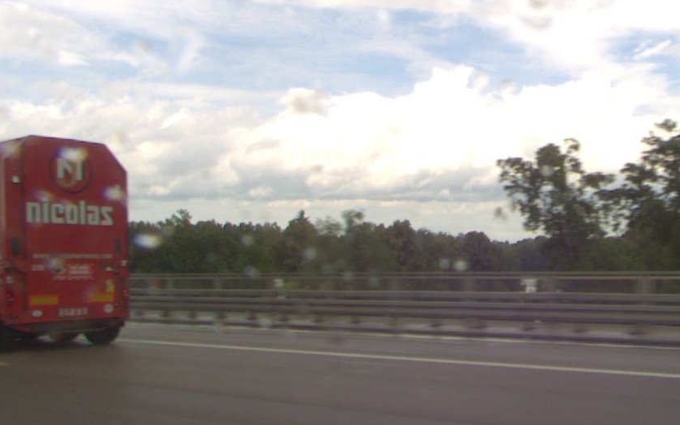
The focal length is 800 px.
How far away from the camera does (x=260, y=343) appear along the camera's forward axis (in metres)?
16.8

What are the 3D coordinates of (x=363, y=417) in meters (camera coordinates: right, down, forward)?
(0.25, 2.00, 8.10)

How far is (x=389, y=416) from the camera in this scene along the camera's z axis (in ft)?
26.5

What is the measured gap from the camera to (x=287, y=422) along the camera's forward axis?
26.2 ft

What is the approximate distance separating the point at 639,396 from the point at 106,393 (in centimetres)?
644

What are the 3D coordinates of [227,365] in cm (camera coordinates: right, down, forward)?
(-171, 233, 1314)

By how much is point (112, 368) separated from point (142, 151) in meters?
5.68

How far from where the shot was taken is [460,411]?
817 centimetres

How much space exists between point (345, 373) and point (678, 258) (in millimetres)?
37490

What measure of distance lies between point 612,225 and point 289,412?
42.9m

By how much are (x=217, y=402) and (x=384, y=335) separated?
9224 millimetres

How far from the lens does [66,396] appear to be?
33.5ft

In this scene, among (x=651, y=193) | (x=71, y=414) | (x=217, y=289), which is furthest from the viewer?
(x=651, y=193)

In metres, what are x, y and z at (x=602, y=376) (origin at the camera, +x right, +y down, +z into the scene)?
(3.60, 2.17, 10.51)

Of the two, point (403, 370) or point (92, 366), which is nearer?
point (403, 370)

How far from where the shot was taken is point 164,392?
10.3 metres

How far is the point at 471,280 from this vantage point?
20.5 meters

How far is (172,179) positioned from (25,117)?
114 inches

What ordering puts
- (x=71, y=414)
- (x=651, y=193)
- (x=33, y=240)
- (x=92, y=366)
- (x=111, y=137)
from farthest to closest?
(x=651, y=193), (x=111, y=137), (x=33, y=240), (x=92, y=366), (x=71, y=414)

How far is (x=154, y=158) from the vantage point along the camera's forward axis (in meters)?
17.7

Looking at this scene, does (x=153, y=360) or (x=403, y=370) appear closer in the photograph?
(x=403, y=370)

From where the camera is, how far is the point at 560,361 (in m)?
12.4

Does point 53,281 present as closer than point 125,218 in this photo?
Yes
